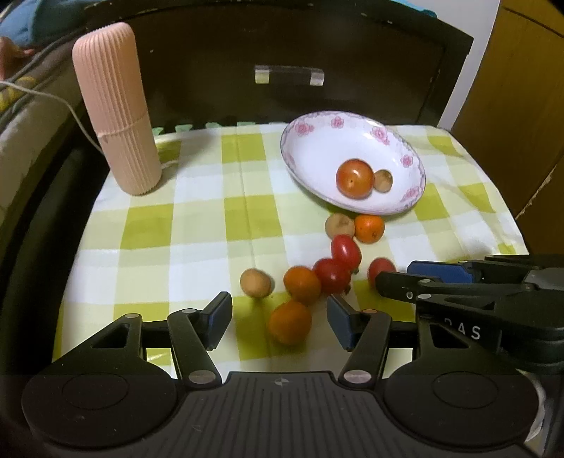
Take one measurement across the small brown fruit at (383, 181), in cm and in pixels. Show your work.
Physical size: about 2.8 cm
Edges: (383, 169), (383, 193)
Size in pixels = 193 - 169 = 24 px
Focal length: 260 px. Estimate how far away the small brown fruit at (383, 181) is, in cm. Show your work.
Depth = focal length * physical size / size in pixels = 260 * 2.8 / 24 = 30.3 cm
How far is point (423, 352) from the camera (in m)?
0.066
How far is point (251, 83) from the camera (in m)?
0.315
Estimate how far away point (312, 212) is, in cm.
28.9
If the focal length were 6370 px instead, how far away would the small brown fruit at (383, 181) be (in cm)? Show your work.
Depth = focal length * physical size / size in pixels = 6370 * 2.8 / 24 = 743.2 cm
